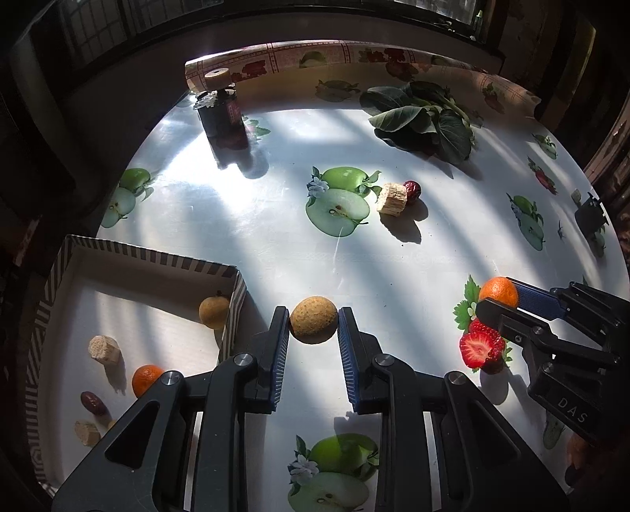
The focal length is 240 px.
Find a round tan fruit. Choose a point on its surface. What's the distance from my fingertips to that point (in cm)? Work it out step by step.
Where the fingertips would meet: at (311, 320), depth ≈ 13.1 cm
Round tan fruit: at (313, 320), depth ≈ 11.1 cm
Ahead = object depth - fingertip depth = 11.1 - 13.1 = -2.0 cm
Right of the fingertips ≈ 0.1 cm
Down from the fingertips ≈ -0.5 cm
Total distance = √(ahead² + right² + down²) = √((-2.0)² + 0.1² + (-0.5)²) = 2.1 cm
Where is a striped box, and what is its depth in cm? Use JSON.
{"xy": [149, 257], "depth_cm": 16.7}
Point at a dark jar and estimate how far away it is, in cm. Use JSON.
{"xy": [219, 112], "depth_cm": 25.4}
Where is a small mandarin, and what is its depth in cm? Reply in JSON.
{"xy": [145, 379], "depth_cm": 12.7}
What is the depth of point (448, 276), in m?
0.197
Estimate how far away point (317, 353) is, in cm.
17.1
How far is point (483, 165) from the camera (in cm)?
27.1
